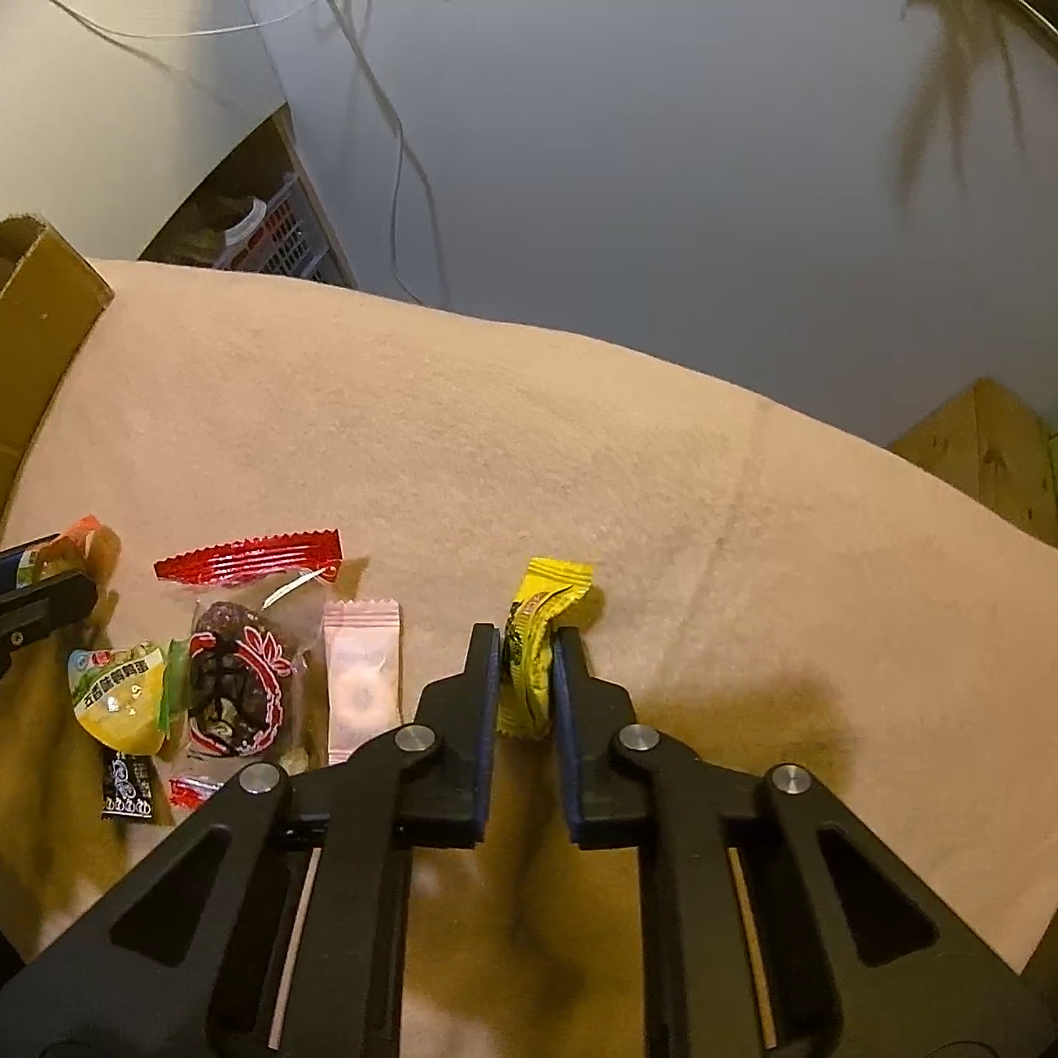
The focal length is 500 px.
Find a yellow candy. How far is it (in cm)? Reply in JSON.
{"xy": [536, 644], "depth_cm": 10.9}
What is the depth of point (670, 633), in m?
0.13
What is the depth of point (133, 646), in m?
0.13
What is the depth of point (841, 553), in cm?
13.1
